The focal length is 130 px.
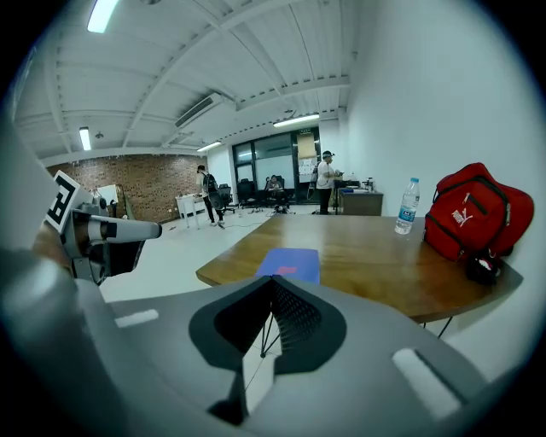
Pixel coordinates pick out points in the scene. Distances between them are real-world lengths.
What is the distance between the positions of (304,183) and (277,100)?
2456 millimetres

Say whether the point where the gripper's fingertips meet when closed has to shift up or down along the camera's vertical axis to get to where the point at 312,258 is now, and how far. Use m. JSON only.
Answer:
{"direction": "down", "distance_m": 0.062}

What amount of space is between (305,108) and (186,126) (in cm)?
306.3

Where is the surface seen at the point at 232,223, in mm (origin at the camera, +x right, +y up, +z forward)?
(-1012, -190, 3067)

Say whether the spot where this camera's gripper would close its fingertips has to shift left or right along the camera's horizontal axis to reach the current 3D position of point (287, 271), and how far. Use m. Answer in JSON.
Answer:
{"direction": "right", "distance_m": 0.039}

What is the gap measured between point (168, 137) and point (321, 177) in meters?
4.342

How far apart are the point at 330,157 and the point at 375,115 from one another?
1.399 m

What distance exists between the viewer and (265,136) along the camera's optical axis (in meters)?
4.108

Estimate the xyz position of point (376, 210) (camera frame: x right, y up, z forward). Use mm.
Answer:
(1203, 59, 1282)

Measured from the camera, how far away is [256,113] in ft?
9.534

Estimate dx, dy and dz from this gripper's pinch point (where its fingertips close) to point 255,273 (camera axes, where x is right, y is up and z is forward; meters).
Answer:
(-0.038, -0.088, 0.189)

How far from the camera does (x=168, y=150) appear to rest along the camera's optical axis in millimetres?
3435

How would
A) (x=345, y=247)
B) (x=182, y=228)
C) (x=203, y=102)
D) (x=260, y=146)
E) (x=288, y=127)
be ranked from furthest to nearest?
(x=260, y=146)
(x=288, y=127)
(x=182, y=228)
(x=203, y=102)
(x=345, y=247)

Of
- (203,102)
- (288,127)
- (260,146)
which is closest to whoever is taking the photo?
(203,102)

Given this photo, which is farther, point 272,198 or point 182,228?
point 272,198

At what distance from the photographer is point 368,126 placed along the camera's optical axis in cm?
138.9

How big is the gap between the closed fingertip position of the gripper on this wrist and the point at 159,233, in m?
0.174

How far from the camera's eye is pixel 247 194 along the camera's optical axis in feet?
15.550

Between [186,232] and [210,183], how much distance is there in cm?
127.2

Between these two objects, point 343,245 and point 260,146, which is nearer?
point 343,245

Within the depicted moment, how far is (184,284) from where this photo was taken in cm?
114.5

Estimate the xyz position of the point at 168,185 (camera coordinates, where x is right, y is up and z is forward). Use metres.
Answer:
(-3.647, 1.031, 3.691)

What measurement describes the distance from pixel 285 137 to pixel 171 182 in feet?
13.846

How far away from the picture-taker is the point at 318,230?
508 millimetres

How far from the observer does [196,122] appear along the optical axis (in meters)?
2.346

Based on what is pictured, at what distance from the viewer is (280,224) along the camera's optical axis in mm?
627

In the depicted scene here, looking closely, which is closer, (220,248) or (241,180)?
(220,248)
